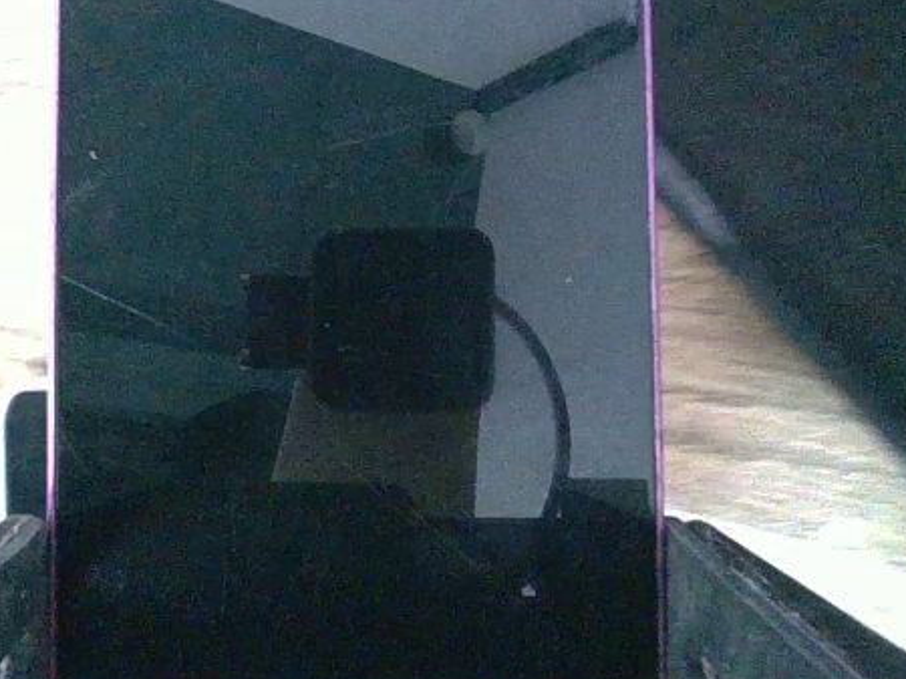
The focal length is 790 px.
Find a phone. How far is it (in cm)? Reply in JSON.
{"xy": [355, 500], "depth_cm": 8.8}
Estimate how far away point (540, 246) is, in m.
0.087
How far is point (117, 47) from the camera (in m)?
0.091
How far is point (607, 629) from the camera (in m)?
0.086
